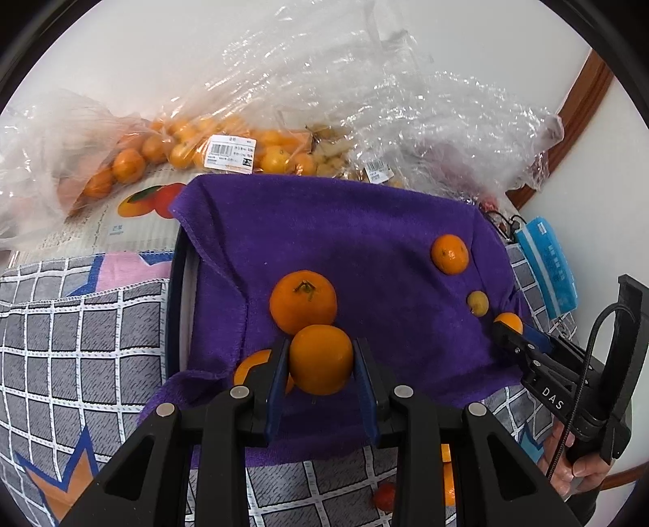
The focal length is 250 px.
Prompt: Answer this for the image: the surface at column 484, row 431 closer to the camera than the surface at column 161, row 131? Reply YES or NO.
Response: YES

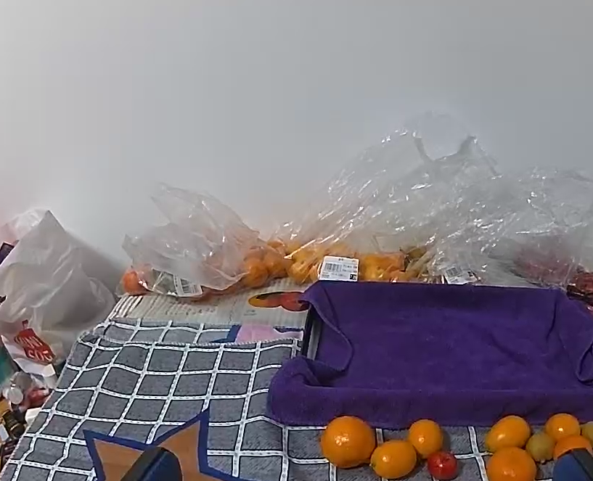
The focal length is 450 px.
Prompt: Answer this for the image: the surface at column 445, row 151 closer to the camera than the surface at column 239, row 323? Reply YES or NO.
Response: NO

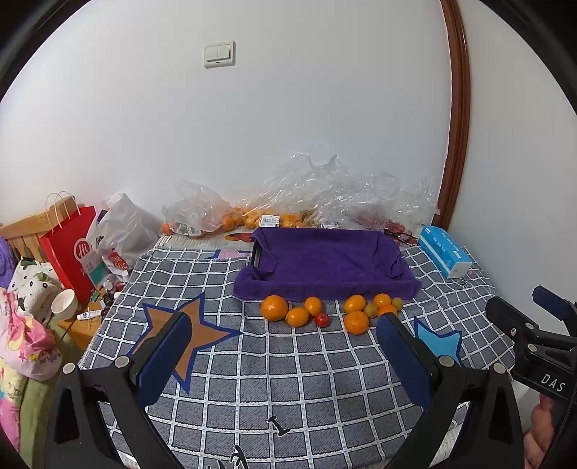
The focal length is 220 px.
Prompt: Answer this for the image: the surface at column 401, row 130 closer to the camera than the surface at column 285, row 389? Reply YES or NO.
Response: NO

